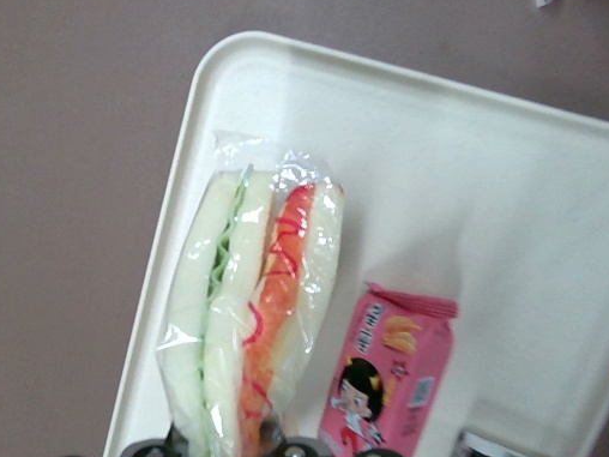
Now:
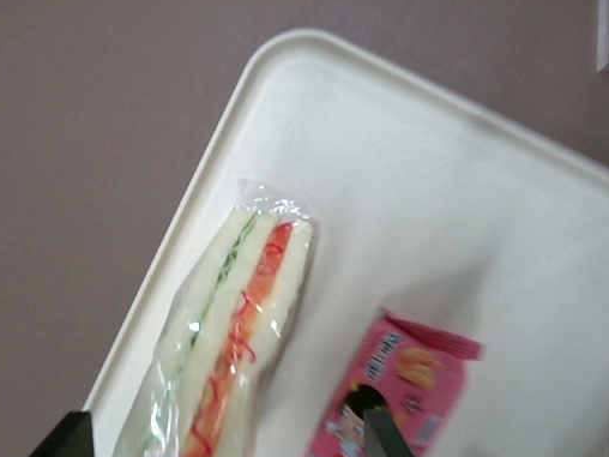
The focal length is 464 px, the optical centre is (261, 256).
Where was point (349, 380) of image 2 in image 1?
[345, 356]
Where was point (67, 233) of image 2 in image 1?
[67, 263]
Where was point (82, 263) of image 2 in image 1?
[85, 288]
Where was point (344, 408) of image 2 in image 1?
[343, 383]
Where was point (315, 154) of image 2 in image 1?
[275, 147]
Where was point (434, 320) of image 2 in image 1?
[419, 285]
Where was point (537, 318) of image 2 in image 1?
[520, 265]
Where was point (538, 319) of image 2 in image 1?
[521, 266]
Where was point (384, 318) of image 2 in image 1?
[368, 291]
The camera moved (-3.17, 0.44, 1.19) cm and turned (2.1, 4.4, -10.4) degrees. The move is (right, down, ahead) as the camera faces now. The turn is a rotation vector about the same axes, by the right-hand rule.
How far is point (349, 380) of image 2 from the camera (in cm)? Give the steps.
In image 1: (345, 356)
Lens distortion: small
Without the rotation = (345, 356) rotated by (-2.1, -4.4, 10.4) degrees = (289, 383)
Disparity in x = 289 - 349 = -60 px
Pixels from centre = 289 - 261 = 28 px
Depth = (focal length × move right - pixels from centre × move ahead) / disparity = (464 × (-3.17) - 28 × 1.19) / (-60) = (-1470.88 - 33.32) / (-60) = -1504.2 / (-60) = 25.1 cm
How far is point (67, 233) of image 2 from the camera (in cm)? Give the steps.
In image 1: (67, 263)
Lens distortion: small
Without the rotation = (67, 263) rotated by (-2.1, -4.4, 10.4) degrees = (24, 241)
Disparity in x = 24 - 67 = -43 px
Pixels from centre = 24 - 261 = -237 px
Depth = (focal length × move right - pixels from centre × move ahead) / disparity = (464 × (-3.17) - (-237) × 1.19) / (-43) = (-1470.88 - (-282.03)) / (-43) = -1188.85 / (-43) = 27.6 cm
